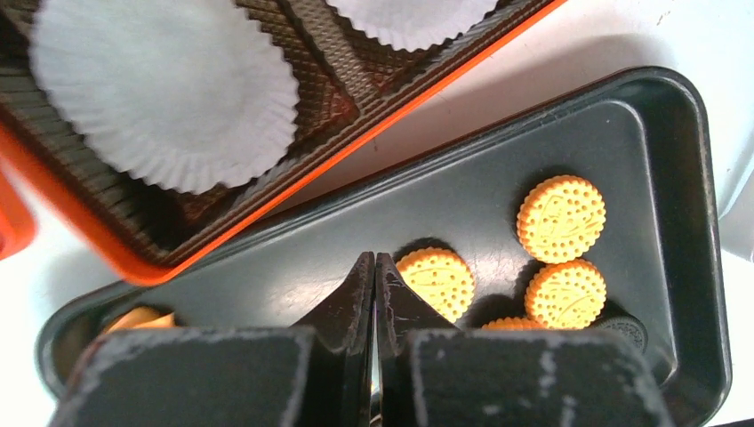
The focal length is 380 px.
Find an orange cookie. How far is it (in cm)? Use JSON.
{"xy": [561, 213], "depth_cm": 20.1}
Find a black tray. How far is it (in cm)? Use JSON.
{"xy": [619, 133], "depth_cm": 20.4}
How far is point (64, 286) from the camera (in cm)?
19.0
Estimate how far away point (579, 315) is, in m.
0.222
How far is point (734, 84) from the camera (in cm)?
20.5
